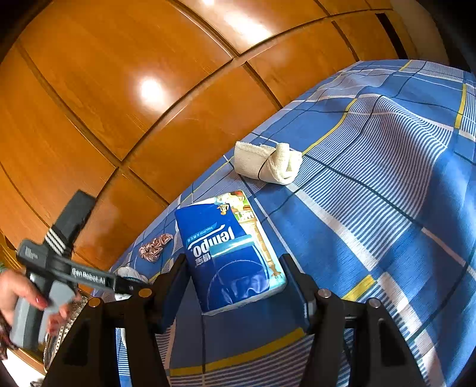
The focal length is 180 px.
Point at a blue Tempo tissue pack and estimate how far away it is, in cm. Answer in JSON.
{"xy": [233, 263], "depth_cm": 10.3}
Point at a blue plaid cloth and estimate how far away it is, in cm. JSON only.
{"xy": [375, 215], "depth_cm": 9.7}
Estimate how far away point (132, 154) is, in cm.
37.6
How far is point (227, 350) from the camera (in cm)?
10.1
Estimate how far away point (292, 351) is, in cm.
7.7
